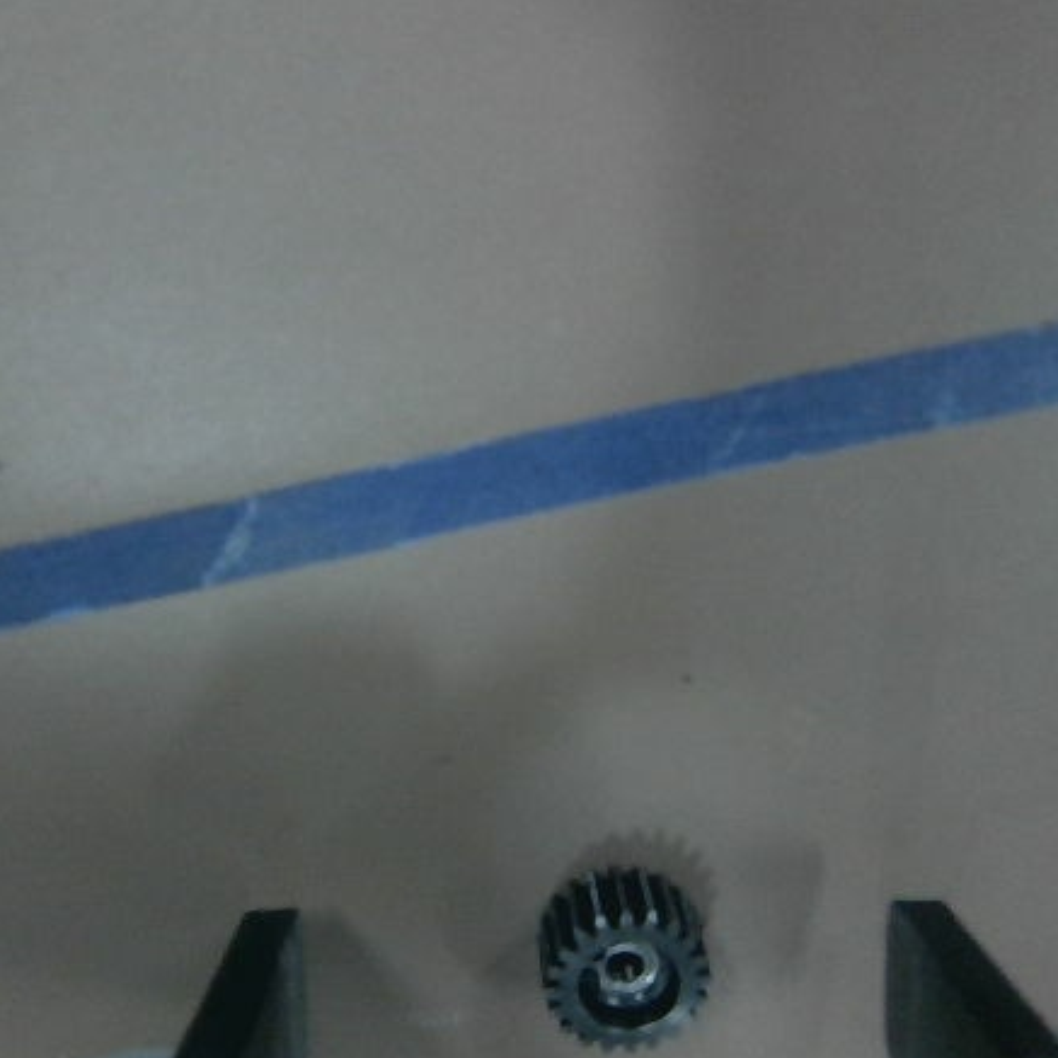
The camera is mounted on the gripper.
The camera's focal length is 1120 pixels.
To grasp the small black bearing gear, the gripper must open about 0.021 meters.
The small black bearing gear lies at roughly 0.148 meters from the camera.
